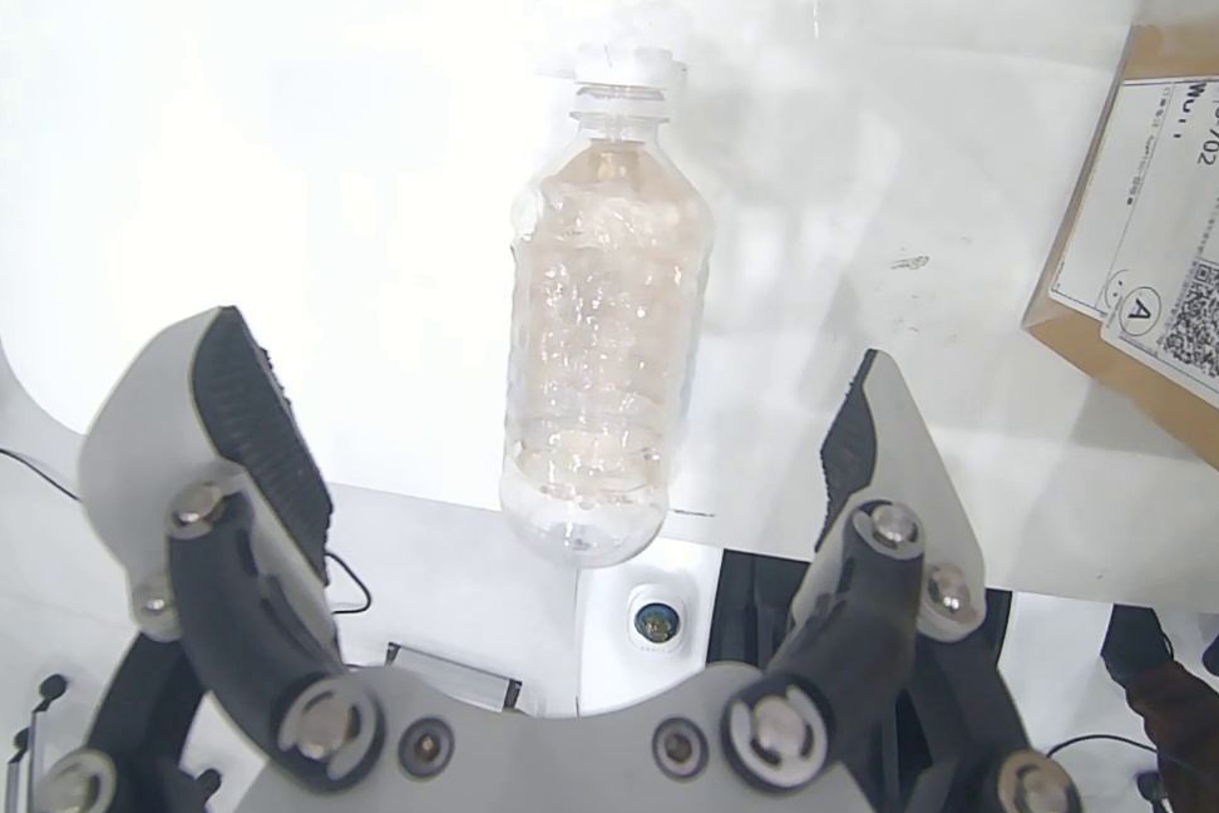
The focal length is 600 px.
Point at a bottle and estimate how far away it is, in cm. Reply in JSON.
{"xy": [613, 230], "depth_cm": 18.0}
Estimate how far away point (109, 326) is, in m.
0.29
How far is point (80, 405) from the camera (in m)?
0.32
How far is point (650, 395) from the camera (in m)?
0.20
